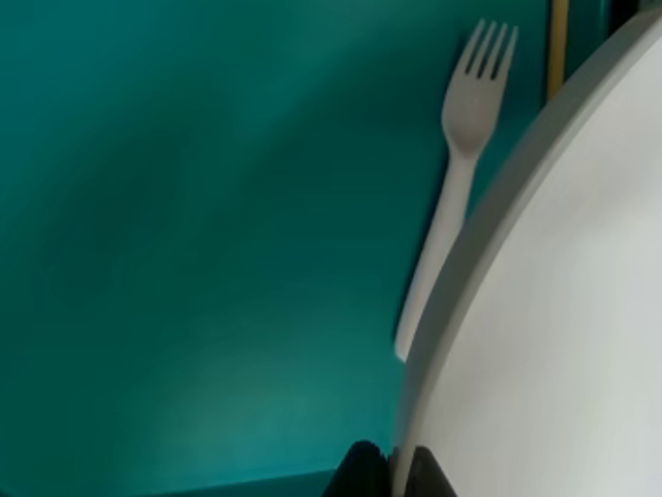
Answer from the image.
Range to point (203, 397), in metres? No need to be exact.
I'd say 0.29 metres.
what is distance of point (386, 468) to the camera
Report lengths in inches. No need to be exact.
About 3 inches.
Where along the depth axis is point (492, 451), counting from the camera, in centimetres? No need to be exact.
10 centimetres or so.
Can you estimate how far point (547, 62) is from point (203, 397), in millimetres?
That's roughly 222 millimetres.
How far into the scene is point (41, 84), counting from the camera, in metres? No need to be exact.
The depth is 0.24 metres.
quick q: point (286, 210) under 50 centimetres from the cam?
yes
